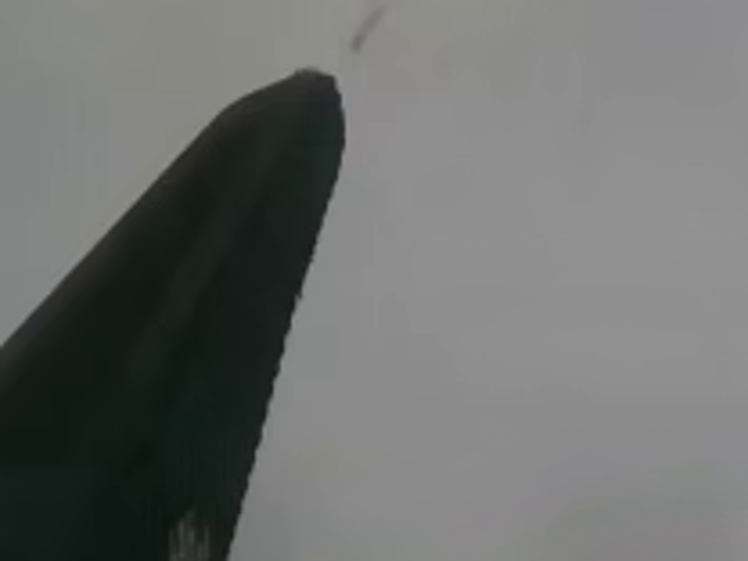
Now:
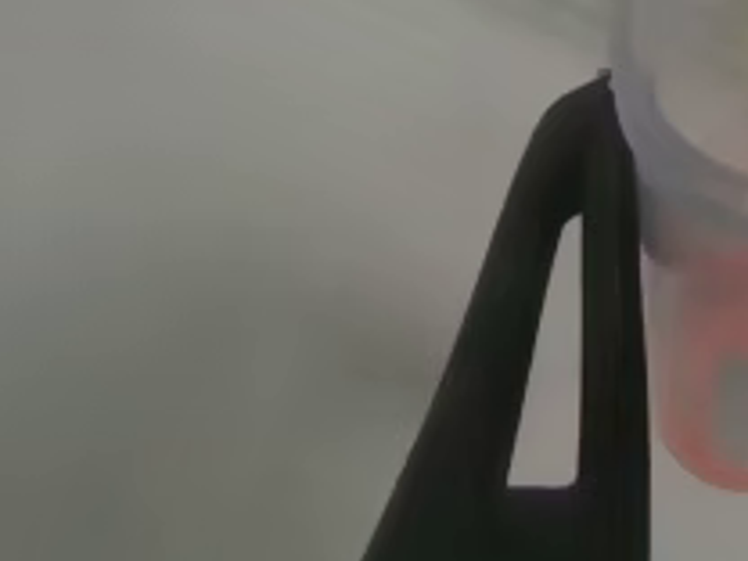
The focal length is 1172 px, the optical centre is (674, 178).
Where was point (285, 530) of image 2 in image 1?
[137, 149]
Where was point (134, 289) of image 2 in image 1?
[36, 36]
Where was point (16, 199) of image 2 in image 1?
out of view
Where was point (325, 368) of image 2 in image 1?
[156, 51]
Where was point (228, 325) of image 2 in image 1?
[94, 42]
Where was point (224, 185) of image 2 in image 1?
out of view
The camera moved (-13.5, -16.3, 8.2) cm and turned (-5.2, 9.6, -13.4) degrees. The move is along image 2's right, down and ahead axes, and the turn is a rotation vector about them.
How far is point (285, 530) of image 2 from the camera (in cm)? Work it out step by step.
In image 1: (137, 149)
Lens distortion: small
With the camera's turn undone = (137, 149) rotated by (5.2, -9.6, 13.4) degrees = (-92, -128)
Parallax in y = -128 − 530 = -658 px
Pixels from centre = -128 − 178 = -306 px
Depth = (focal length × move down − pixels from centre × move ahead) / parallax = (1172 × (-16.3) − (-306) × 8.2) / (-658) = (-19103.6 − (-2509.2)) / (-658) = -16594.4 / (-658) = 25.2 cm
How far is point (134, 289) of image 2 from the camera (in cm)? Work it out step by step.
In image 1: (36, 36)
Lens distortion: small
With the camera's turn undone = (36, 36) rotated by (5.2, -9.6, 13.4) degrees = (-191, -286)
Parallax in y = -286 − 289 = -575 px
Pixels from centre = -286 − 178 = -464 px
Depth = (focal length × move down − pixels from centre × move ahead) / parallax = (1172 × (-16.3) − (-464) × 8.2) / (-575) = (-19103.6 − (-3804.8)) / (-575) = -15298.8 / (-575) = 26.6 cm
